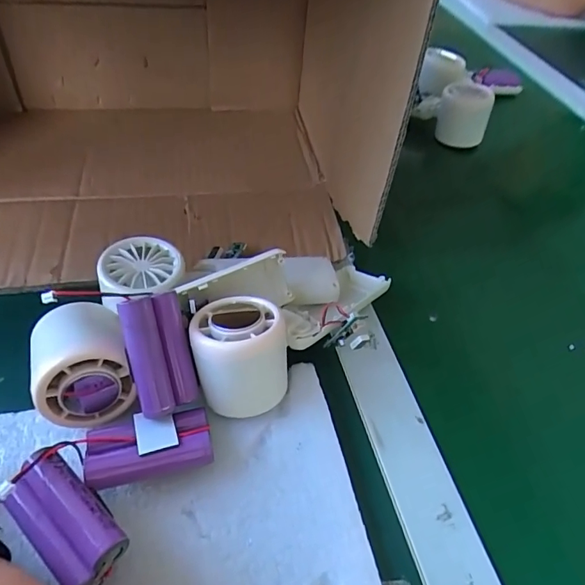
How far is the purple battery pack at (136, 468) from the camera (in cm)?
26.0
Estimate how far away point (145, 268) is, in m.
0.300
